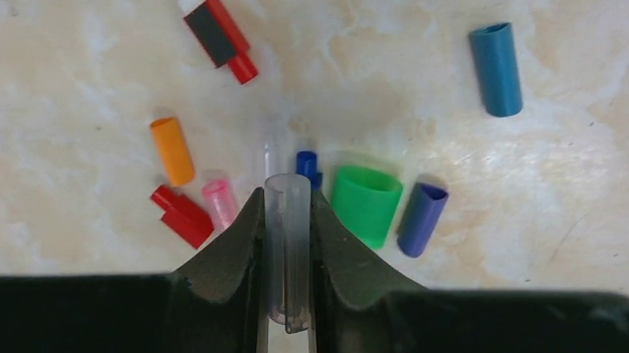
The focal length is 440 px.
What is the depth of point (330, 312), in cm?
6.6
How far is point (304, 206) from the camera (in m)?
0.111
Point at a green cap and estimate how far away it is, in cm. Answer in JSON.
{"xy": [366, 190], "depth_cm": 17.0}
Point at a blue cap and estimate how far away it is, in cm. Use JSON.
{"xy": [428, 198], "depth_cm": 16.9}
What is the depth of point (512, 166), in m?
0.165
